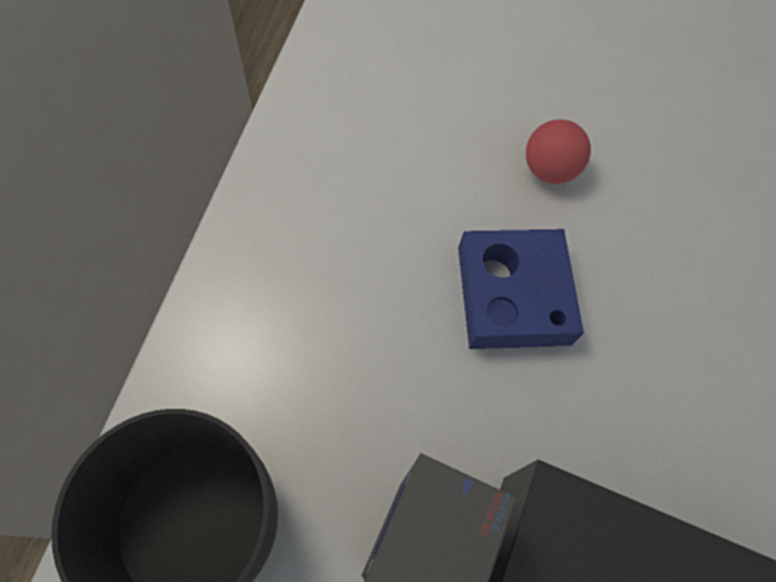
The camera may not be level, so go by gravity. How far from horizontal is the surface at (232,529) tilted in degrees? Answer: 0
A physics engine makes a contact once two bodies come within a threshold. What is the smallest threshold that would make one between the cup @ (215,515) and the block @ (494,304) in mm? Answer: 137
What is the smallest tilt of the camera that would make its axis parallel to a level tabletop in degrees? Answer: 66
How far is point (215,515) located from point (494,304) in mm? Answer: 196
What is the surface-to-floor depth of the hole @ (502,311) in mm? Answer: 4
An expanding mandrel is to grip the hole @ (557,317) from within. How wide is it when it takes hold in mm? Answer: 10
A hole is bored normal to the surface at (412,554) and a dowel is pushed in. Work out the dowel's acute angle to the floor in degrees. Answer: 90
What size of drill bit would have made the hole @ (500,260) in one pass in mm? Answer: 23
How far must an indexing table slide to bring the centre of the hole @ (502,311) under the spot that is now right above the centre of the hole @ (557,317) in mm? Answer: 33
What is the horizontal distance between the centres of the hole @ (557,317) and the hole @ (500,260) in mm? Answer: 49
